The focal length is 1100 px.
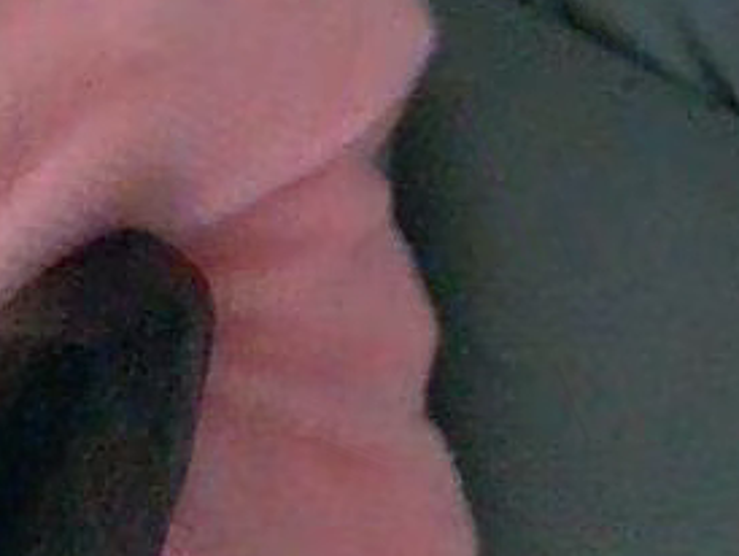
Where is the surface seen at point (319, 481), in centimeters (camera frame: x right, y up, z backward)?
(-0.5, -2.0, -11.2)

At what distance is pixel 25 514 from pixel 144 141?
3.7 cm

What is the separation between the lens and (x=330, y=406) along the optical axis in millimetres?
115

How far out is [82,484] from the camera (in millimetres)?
74

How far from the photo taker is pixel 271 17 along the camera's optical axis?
0.340 ft

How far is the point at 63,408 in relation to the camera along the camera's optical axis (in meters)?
0.07

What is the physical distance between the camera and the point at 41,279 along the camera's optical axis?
8.8 centimetres

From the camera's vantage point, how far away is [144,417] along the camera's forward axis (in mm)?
83

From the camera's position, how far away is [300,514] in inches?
4.28

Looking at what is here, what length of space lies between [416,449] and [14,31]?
6.1cm

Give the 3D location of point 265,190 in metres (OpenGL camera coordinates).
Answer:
(-0.010, 0.008, -0.105)

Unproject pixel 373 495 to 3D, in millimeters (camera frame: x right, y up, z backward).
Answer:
(1, -23, -115)

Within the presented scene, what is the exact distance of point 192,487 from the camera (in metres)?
0.10

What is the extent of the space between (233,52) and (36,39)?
17 mm

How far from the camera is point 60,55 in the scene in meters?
0.10
